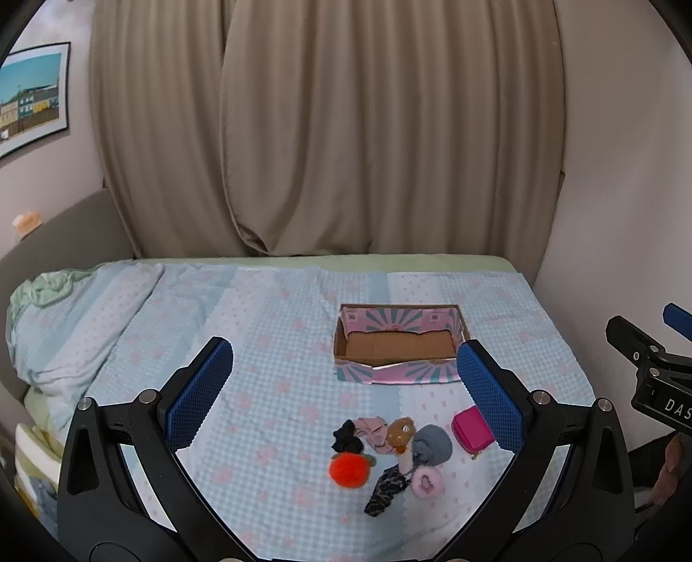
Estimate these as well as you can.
The distance between the camera and the black scrunchie seen at x=346, y=437 comes out to 45.0 centimetres.
Between point x=319, y=207 and the pink cloth seen at x=377, y=429, the more distant from the lens is point x=319, y=207.
Looking through the camera, the checked light-blue sheet seen at x=267, y=327 is about 75.8 centimetres away.
Measured from the camera, the closer of the empty pink cardboard box seen at x=400, y=375 and the magenta pouch seen at x=473, y=427 is the magenta pouch.
Point x=326, y=134 is more remote from the camera than the orange pom-pom seen at x=350, y=472 by 48.8 centimetres.
Checking the brown doll seen at x=400, y=431 against point x=371, y=194, the farther from the camera turns out to be point x=371, y=194.
In camera coordinates, the grey rolled cloth seen at x=432, y=443 has a depth of 38.7 centimetres.
In camera coordinates, point x=206, y=200 has a depth of 99.2 centimetres.
